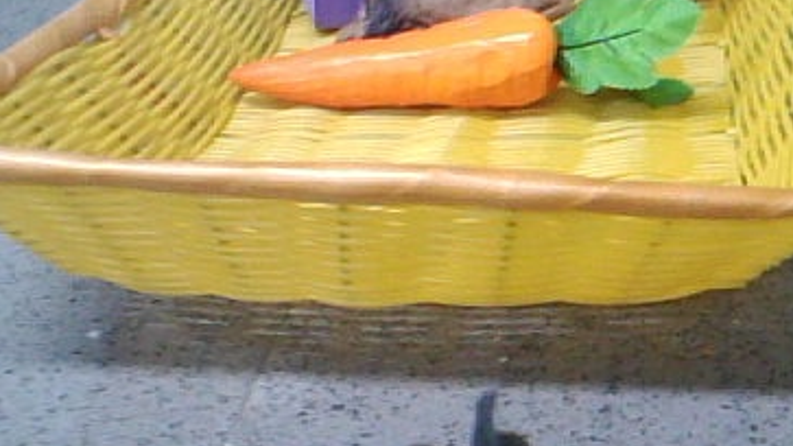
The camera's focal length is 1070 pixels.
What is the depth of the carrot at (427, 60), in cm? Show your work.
Real span ≈ 13.8 cm
Edge pixels: (234, 70), (553, 55)
Span in pixels = √((553 - 234)² + (70 - 55)²) = 319 px
Distance = focal length · real span / span in pixels = 1070 · 13.8 / 319 = 46.3 cm
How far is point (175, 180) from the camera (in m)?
0.28
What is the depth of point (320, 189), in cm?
27.8
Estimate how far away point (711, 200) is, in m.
0.27
